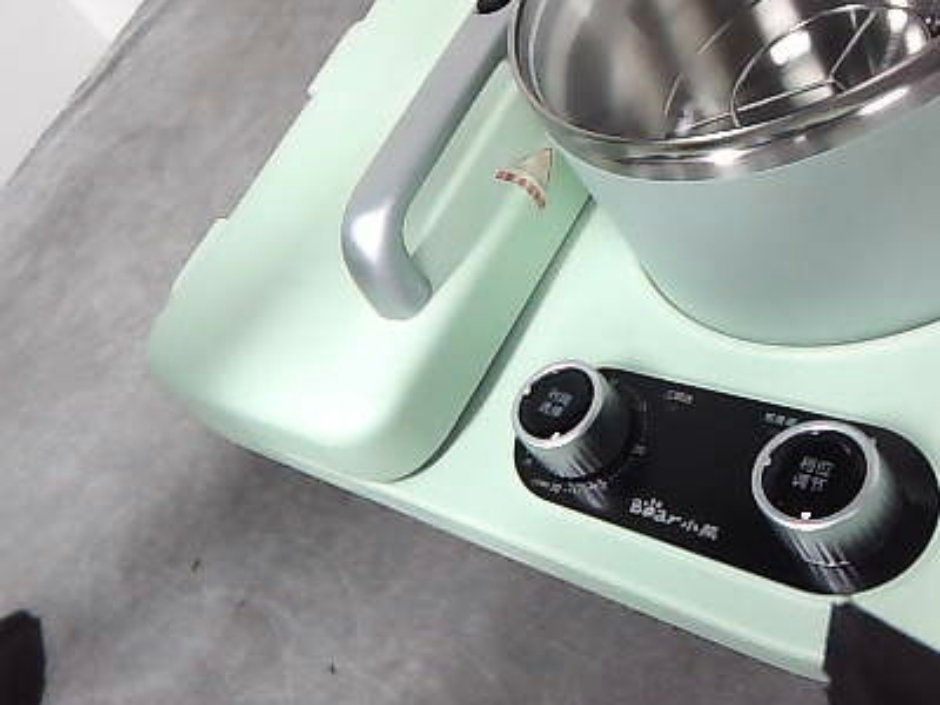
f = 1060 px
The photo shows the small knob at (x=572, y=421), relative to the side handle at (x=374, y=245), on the right.
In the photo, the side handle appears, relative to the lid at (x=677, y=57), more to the left.
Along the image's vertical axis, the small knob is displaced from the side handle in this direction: down.
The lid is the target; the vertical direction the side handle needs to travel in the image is up.
